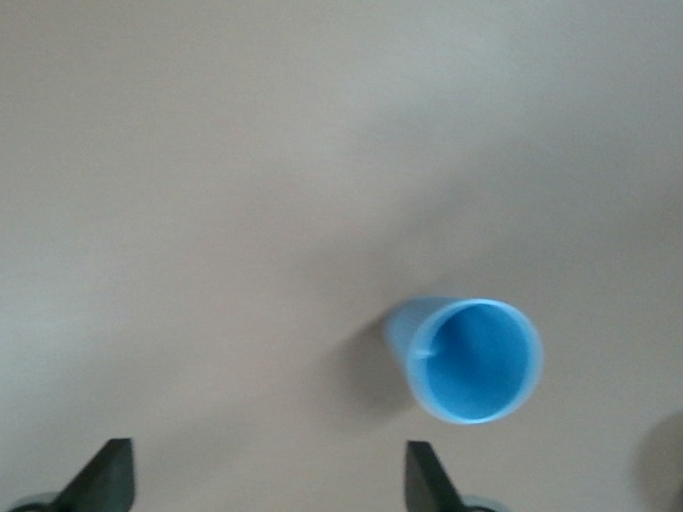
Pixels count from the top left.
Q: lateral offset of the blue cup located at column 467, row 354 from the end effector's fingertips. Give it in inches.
Right 5.4 inches.

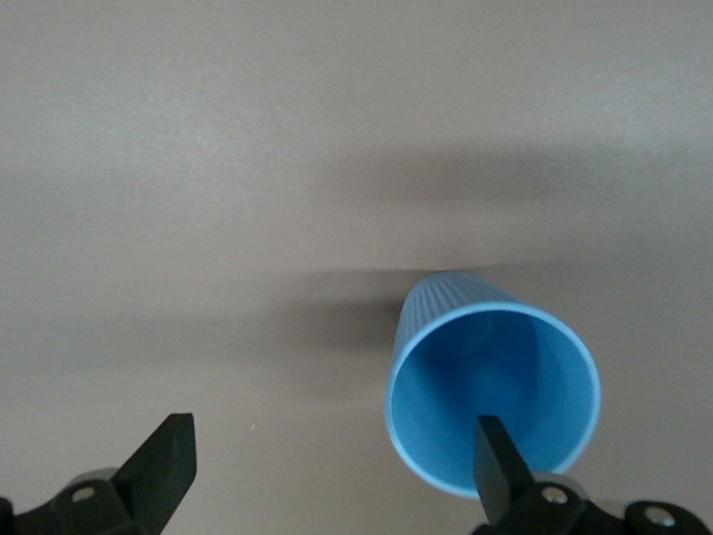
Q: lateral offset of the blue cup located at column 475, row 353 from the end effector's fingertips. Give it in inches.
Right 3.0 inches.

